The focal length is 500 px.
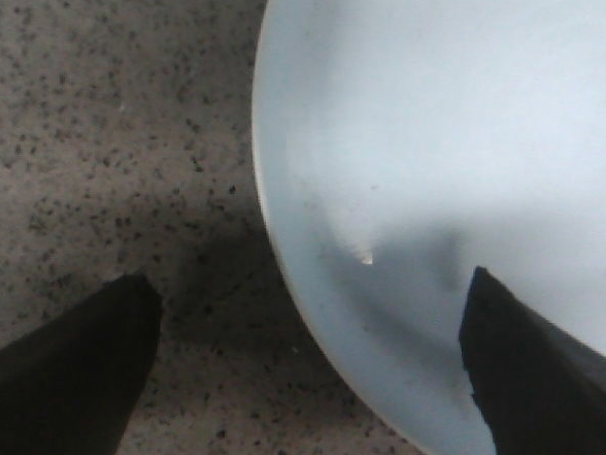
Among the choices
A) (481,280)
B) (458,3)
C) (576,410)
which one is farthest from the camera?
(458,3)

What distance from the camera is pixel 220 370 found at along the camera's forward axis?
0.444ft

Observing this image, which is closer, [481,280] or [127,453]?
[481,280]

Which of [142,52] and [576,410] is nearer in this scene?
[576,410]

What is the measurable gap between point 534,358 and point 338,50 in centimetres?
8.7

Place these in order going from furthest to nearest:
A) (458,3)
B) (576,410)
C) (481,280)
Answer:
(458,3) → (481,280) → (576,410)

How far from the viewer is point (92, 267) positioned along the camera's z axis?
5.17 inches

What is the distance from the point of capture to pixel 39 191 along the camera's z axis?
0.13 meters

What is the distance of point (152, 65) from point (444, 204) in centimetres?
8.5

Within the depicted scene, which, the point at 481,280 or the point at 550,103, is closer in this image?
the point at 481,280

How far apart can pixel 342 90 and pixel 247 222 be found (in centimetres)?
4.3

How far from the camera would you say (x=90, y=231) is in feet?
0.43

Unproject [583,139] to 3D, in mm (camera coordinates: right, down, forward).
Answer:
(77, -24, 137)

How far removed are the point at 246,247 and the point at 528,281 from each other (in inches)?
3.03

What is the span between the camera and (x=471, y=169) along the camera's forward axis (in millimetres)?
135

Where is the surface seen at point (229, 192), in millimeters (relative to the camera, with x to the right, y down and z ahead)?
(-19, -9, 132)

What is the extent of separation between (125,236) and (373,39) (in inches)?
3.25

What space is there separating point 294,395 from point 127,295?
59 mm

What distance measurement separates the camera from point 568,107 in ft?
0.45

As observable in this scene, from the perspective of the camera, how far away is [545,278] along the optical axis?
0.456 feet

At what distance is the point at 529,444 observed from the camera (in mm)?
89

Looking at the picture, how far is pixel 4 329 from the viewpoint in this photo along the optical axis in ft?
0.43

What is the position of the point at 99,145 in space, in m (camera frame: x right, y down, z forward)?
(-0.052, -0.021, 0.129)
